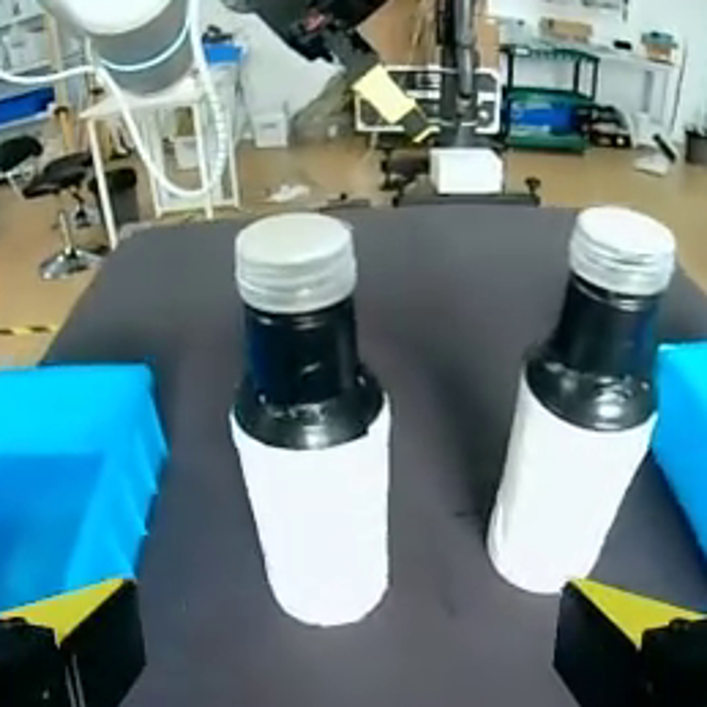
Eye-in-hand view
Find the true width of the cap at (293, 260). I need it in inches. 1.5
